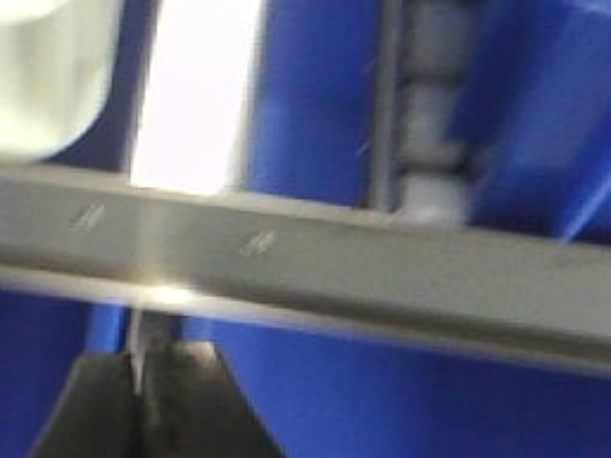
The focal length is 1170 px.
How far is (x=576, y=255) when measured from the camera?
0.391m

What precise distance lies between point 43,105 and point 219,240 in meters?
0.070

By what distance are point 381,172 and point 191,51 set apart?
0.077 metres

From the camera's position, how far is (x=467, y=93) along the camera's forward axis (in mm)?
380

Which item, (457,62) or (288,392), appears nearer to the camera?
(457,62)

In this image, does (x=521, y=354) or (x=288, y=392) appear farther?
(x=288, y=392)

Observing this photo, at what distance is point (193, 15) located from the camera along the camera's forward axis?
0.389m

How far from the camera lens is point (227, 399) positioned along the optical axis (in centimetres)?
10.0

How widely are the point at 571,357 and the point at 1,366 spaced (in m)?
0.540

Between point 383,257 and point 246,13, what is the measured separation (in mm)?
92

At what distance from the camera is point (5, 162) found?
37.1cm

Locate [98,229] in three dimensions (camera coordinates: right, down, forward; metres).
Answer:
(-0.064, 0.001, 0.369)

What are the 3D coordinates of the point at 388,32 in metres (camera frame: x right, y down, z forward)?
(0.030, -0.070, 0.428)

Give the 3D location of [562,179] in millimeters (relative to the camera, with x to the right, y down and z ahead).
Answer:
(74, -15, 363)

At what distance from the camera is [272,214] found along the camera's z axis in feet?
1.243

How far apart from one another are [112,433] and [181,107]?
0.944ft

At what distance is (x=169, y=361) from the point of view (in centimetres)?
10.7

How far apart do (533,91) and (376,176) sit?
0.292ft

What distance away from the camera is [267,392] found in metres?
0.862

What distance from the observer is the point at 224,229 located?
1.234ft
